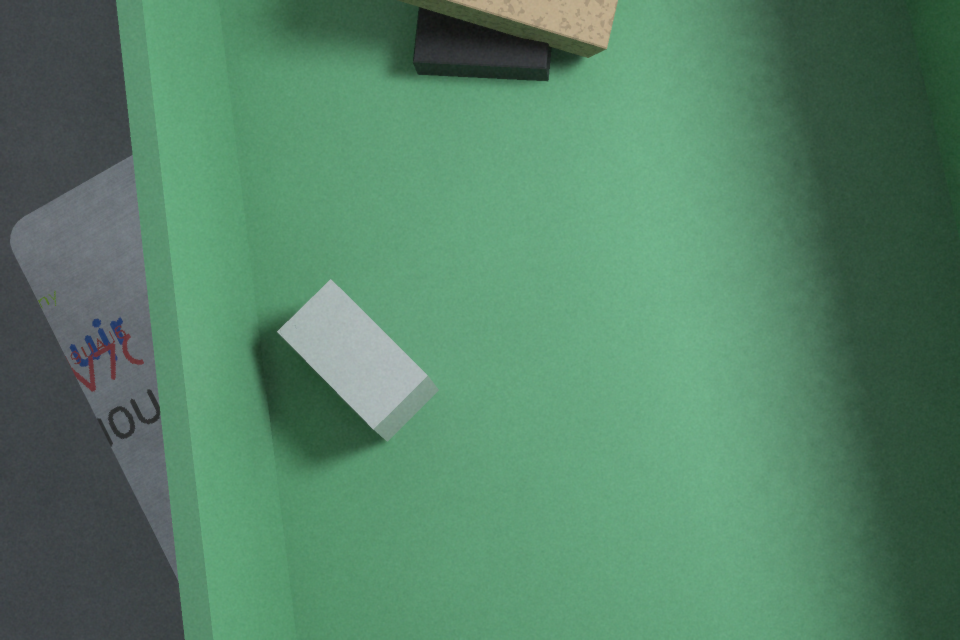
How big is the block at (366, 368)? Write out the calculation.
True size ≈ 8.1 cm
Edge pixels: (304, 306), (413, 415)
Size in the image = √((413 - 304)² + (415 - 306)²) = 154 px
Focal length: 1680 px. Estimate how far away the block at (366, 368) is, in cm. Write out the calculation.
Distance from the camera = focal length · true size / size in the image = 1680 · 8.1 / 154 = 88.4 cm
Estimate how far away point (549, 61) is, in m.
0.92
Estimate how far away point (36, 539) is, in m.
0.90
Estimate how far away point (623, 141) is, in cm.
91.3
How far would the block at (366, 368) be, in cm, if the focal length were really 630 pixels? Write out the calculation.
Distance from the camera = focal length · true size / size in the image = 630 · 8.1 / 154 = 33.1 cm
